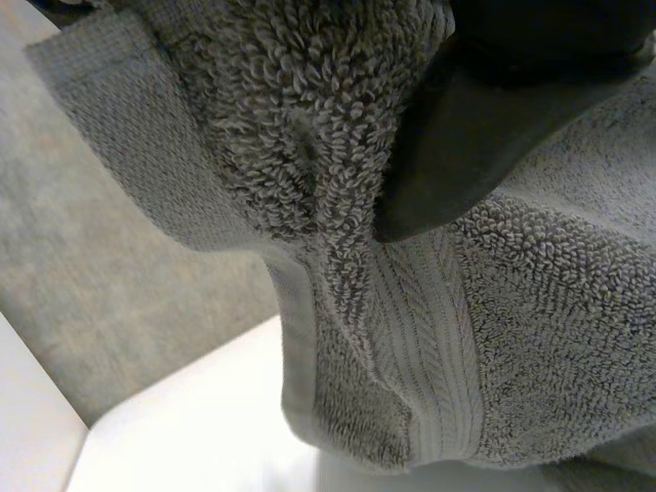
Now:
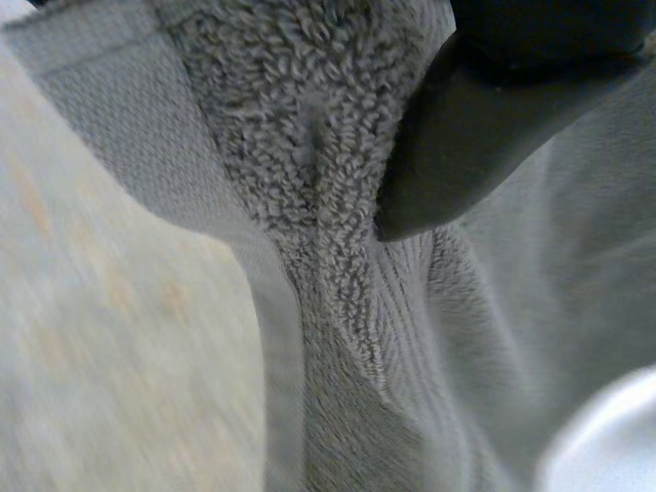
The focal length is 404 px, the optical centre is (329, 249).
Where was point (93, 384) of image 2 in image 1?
[86, 179]
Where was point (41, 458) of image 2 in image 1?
[54, 228]
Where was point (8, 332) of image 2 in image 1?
[8, 129]
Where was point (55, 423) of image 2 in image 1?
[60, 205]
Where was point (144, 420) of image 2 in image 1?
[129, 209]
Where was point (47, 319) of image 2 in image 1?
[40, 121]
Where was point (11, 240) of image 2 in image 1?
out of view
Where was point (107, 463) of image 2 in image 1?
[104, 237]
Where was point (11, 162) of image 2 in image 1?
out of view
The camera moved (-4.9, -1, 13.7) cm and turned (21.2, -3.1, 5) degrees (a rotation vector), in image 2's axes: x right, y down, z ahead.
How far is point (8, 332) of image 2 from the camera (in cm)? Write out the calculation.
Same point in image 1: (8, 129)
Lens distortion: small
Without the rotation = (8, 129) rotated by (-21.2, 3.1, -5) degrees = (48, 309)
Disparity in x = 48 − 8 = 40 px
Pixels from centre = 48 − 329 = -281 px
Depth = (focal length × move right − pixels from centre × move ahead) / disparity = (404 × (-4.9) − (-281) × 13.7) / 40 = (-1979.6 − (-3849.7)) / 40 = 1870.1 / 40 = 46.8 cm
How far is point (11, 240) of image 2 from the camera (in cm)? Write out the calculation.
Same point in image 1: out of view, so can't triangulate
Depth by eye ≈ 49.5 cm
